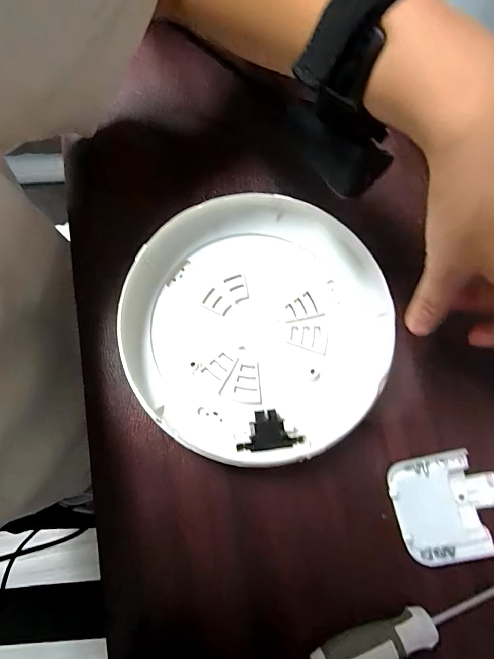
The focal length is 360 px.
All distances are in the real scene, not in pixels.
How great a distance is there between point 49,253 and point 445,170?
0.991 feet

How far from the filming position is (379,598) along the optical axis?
0.903 feet

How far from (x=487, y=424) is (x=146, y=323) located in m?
0.292

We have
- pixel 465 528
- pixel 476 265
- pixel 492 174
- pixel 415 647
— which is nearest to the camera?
pixel 492 174

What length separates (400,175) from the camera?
33.9 cm

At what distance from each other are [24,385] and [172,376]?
0.118 metres

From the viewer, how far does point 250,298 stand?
30.9 cm

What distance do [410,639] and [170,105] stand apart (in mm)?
469

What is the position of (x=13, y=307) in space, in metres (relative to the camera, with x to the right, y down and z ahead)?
(-0.180, -0.016, 0.263)

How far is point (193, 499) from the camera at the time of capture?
0.962 feet

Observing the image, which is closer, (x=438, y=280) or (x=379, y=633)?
(x=438, y=280)

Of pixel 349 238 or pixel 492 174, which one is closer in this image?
pixel 492 174

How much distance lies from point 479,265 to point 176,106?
0.295 metres

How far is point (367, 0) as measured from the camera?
0.556 ft

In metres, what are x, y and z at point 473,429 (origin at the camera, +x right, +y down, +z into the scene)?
(0.183, 0.083, 0.318)

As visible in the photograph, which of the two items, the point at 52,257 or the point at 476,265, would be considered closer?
the point at 476,265

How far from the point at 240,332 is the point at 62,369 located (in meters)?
0.179

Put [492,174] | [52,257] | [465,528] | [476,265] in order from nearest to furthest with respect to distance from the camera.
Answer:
[492,174] < [476,265] < [465,528] < [52,257]

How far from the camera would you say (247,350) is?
29.8 cm

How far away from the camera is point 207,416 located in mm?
289

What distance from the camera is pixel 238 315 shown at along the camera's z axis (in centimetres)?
30.5

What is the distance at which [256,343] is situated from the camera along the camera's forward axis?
11.82 inches

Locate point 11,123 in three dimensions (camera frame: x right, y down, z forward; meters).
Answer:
(-0.175, -0.150, 0.258)
